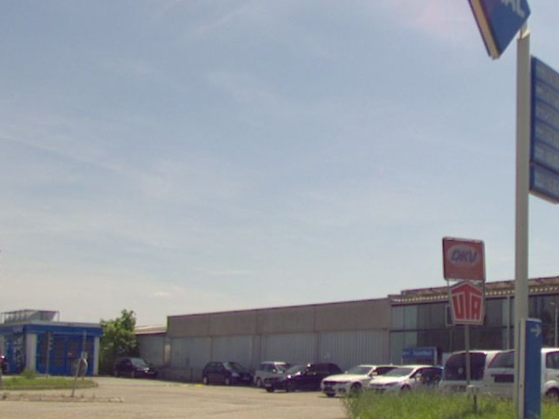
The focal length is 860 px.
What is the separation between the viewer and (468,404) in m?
13.2

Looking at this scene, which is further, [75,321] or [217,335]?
[75,321]

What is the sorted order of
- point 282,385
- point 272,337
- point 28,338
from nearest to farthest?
point 282,385
point 272,337
point 28,338

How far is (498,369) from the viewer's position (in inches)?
695

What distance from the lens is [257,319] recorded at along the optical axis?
52807 mm

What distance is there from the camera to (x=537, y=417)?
11.2 metres

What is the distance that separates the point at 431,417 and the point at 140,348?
183 feet

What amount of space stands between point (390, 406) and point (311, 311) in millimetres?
34473

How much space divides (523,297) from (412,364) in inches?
899

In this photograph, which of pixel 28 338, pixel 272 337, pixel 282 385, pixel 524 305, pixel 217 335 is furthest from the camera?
pixel 28 338

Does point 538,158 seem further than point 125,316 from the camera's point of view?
No

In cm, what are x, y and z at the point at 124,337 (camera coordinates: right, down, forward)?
(-1190, 964, 6635)

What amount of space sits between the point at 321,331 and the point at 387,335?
5613mm

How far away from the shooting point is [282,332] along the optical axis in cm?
5077

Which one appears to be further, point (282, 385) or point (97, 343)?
point (97, 343)

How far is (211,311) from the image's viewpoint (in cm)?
5745

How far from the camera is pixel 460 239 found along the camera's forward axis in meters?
16.3

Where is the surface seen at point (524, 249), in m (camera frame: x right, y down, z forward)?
(4.12, 0.65, 14.28)

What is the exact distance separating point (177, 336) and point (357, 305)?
20472 millimetres

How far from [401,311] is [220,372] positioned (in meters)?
13.8

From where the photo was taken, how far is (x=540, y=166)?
15014mm

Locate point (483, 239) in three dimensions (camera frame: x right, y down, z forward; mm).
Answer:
(3982, 565, 16595)

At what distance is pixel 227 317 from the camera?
2199 inches
